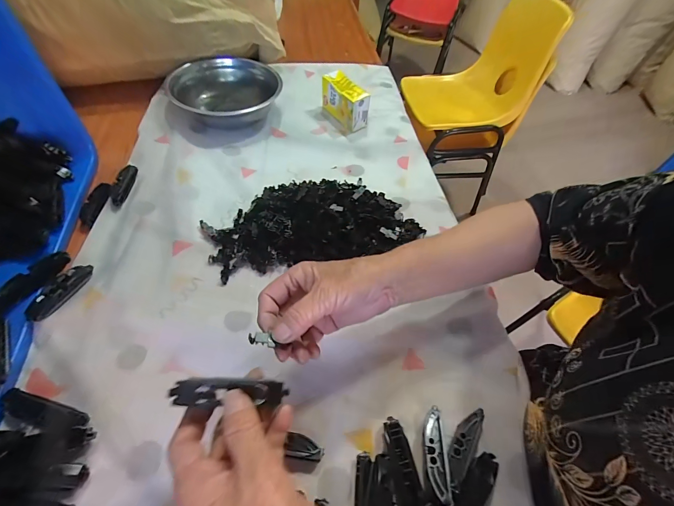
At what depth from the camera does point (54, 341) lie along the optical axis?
329mm

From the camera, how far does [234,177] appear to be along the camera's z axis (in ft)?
1.656

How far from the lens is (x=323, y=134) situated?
1.893 ft

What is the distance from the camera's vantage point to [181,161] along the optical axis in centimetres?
49.9

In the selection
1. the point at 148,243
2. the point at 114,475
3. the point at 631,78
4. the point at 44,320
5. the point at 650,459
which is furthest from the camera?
the point at 631,78

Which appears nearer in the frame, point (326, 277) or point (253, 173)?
point (326, 277)

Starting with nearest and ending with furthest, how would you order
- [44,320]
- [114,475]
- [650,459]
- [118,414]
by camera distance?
1. [650,459]
2. [114,475]
3. [118,414]
4. [44,320]

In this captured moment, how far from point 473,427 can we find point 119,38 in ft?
2.539

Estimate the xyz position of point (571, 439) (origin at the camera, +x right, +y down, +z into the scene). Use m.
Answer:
(0.181, 0.143, 0.235)

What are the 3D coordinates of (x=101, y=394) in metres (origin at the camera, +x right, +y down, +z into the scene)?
(-0.237, 0.143, 0.308)

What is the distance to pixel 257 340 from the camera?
24.7 centimetres

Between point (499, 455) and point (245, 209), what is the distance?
1.395 feet

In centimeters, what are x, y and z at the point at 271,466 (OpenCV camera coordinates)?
(-3.9, 12.7, 18.2)

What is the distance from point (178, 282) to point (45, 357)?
144 millimetres

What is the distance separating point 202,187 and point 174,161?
7.9cm

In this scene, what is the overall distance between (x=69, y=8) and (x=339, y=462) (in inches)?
29.17

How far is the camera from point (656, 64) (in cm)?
167.1

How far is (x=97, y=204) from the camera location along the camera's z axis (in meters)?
0.437

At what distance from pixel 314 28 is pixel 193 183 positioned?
2.273ft

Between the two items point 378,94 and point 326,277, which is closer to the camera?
point 326,277

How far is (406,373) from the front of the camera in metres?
0.339

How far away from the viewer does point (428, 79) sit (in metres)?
1.079

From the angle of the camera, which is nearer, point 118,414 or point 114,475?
point 114,475
